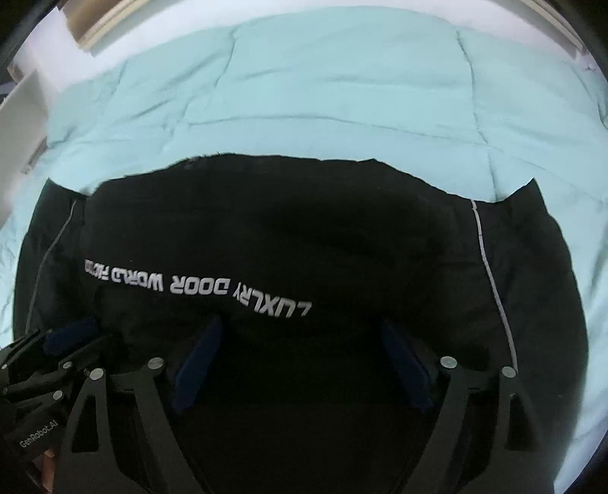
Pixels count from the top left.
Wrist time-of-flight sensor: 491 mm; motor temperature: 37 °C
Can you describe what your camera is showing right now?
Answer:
A black piece of clothing with pale lettering lies spread on a light blue-green quilted cover, with dark gripper fingers reaching over it from the bottom of the view.
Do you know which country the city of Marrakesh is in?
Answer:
Marrakesh is in Morocco.
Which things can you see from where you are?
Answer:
I can see a black garment with printed lettering, a pale blue-green quilted cover and black gripper parts.
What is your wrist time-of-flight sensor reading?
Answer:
My wrist time-of-flight sensor reads 491 mm.
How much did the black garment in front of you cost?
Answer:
I can't tell from the image.
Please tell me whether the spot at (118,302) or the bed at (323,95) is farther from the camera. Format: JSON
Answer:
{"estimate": "bed at (323,95)"}
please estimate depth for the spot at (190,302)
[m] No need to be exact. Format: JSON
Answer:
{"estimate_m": 0.12}
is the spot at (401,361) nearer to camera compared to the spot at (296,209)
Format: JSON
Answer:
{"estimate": true}
